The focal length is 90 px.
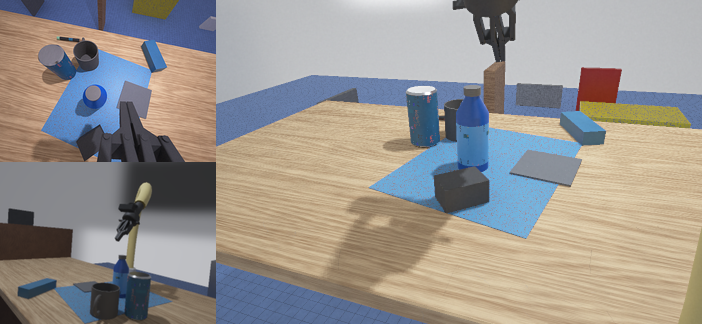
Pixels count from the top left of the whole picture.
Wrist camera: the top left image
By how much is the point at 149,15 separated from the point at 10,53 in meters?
2.322

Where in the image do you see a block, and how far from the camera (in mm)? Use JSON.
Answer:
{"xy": [153, 56], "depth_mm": 353}

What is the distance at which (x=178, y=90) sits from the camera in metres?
0.349

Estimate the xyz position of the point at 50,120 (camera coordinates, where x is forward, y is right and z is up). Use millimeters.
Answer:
(285, -190, -131)

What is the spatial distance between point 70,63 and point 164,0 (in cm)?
219.8

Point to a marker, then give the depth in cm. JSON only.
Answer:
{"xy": [69, 39], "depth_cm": 37.5}

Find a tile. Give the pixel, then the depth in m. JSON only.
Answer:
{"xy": [136, 97], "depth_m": 0.323}

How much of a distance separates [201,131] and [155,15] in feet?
7.389

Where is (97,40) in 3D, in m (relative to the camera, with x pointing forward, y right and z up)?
(0.397, -0.046, 0.184)

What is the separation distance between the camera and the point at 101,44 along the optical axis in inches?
15.47

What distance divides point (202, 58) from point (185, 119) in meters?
0.308

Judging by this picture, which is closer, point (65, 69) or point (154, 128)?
point (65, 69)

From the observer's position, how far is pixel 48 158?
25.5 cm

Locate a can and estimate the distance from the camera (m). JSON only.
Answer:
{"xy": [57, 61], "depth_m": 0.219}

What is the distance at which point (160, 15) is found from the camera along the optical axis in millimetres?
1776

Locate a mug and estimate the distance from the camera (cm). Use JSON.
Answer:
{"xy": [86, 54], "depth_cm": 36.6}

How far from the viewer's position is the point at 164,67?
34.1 centimetres

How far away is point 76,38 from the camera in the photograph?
0.394 m

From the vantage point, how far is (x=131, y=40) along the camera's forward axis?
16.19 inches

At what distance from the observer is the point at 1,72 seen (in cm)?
32.4

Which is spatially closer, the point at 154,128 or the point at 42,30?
the point at 154,128

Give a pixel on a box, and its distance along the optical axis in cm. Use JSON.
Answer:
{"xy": [90, 142], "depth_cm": 23.8}

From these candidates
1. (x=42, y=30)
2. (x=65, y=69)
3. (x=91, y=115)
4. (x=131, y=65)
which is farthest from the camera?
(x=42, y=30)
